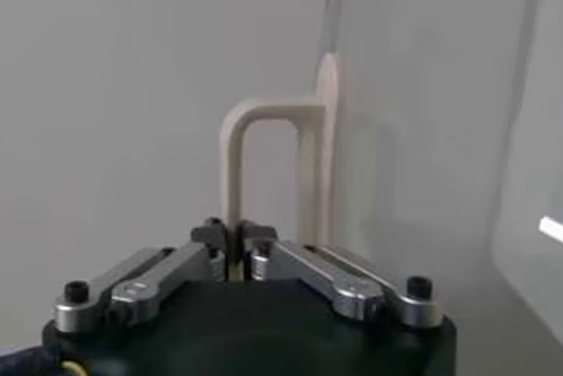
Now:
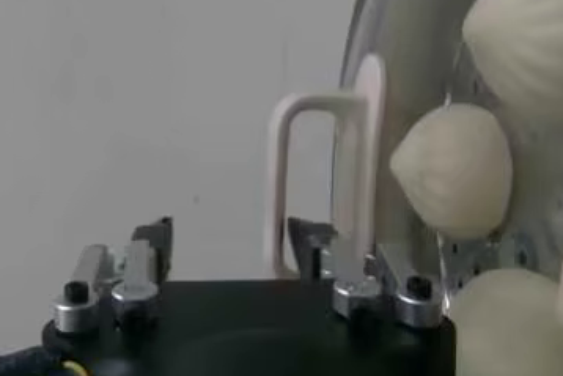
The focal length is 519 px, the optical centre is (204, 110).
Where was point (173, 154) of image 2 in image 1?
out of view
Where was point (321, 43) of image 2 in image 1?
out of view
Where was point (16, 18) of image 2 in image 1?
out of view
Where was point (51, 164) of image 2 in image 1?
out of view
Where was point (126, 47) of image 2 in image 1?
out of view
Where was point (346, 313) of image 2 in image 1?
on the gripper
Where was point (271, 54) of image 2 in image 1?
out of view
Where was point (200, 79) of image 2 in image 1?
out of view
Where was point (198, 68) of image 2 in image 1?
out of view
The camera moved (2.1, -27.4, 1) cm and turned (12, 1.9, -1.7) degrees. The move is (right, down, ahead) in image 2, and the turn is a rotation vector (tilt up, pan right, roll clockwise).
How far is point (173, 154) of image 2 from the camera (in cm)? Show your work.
Same point in image 1: out of view, so can't triangulate
Depth ~ 53.6 cm
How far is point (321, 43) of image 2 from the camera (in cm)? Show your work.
Same point in image 1: out of view, so can't triangulate
Depth ~ 52.3 cm
